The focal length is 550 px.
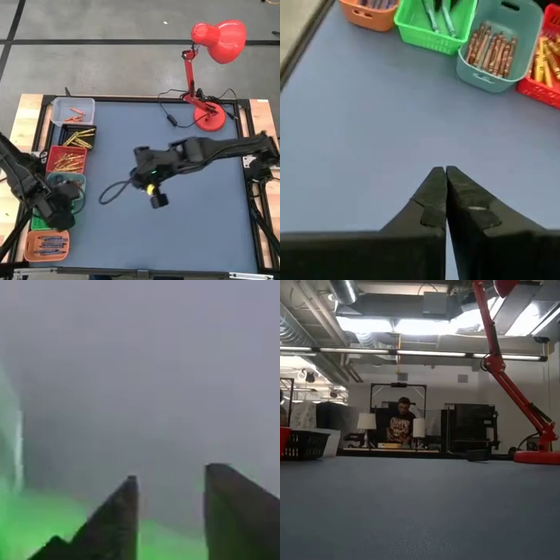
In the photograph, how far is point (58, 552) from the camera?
0.068 m

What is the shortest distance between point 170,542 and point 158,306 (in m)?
0.099

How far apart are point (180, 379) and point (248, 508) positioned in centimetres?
15.1

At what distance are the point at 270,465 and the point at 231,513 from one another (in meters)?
0.162

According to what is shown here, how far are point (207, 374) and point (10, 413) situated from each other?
8.4cm

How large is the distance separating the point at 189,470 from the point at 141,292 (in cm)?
7.8

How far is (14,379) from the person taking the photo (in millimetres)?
222

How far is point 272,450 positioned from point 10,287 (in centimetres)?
13.0

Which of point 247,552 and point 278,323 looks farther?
point 278,323

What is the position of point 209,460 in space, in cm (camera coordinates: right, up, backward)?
(2.9, -1.7, -23.7)

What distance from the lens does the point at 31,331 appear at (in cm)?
22.2

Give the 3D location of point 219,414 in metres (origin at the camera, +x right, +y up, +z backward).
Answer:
(0.034, 0.002, -0.237)

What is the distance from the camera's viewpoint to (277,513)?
0.084 meters

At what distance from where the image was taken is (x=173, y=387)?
233 mm

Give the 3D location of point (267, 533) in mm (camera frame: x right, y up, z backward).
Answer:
(17, -15, -76)

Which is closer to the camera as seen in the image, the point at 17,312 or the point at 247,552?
the point at 247,552

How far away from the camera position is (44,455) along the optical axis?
226mm

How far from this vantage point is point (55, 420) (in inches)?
8.88

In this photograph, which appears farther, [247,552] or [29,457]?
[29,457]

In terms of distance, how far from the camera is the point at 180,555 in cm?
23.6

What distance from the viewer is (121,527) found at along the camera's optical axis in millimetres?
76
